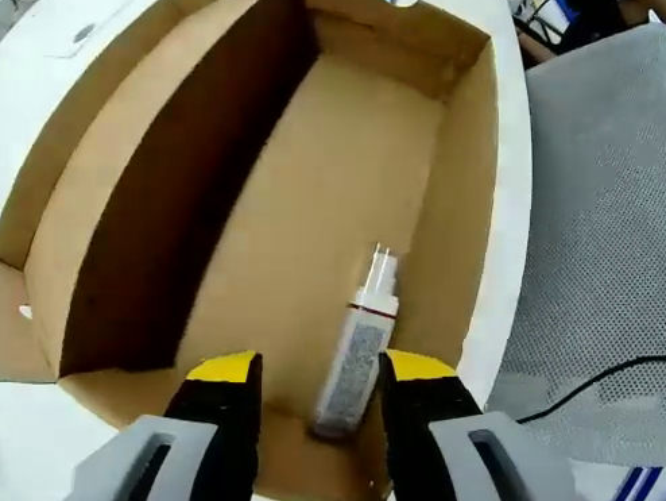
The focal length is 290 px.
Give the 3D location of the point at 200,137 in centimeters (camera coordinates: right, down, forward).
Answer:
(-7.3, -6.2, 13.7)

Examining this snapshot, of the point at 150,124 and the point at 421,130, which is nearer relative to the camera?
the point at 150,124

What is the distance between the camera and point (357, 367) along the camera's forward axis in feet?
0.50

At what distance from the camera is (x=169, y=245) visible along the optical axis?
0.15 m

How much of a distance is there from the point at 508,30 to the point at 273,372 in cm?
55.2

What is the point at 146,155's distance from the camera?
4.01 inches

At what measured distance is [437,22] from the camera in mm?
145

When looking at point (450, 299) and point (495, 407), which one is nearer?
point (450, 299)

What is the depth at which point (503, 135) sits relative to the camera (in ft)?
0.77

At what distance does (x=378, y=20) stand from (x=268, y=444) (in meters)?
0.28

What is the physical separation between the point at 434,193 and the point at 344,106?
0.332 ft

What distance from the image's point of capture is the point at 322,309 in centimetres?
18.2

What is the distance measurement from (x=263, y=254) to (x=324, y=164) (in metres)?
0.08

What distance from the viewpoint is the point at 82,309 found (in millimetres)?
86

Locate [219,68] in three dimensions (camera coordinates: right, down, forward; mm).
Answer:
(-61, -97, 122)

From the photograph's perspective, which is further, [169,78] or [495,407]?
[495,407]

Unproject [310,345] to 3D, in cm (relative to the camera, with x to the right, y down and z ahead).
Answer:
(-1.4, 6.1, 17.7)

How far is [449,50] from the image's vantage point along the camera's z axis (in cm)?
16.7

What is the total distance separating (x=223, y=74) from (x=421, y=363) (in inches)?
6.70

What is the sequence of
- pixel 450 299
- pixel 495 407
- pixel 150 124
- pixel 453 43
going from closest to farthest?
1. pixel 150 124
2. pixel 450 299
3. pixel 453 43
4. pixel 495 407

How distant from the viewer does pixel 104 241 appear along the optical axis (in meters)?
0.09

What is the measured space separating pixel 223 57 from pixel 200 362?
18.6cm

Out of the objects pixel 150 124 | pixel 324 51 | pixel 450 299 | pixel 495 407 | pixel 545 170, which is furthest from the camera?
pixel 545 170
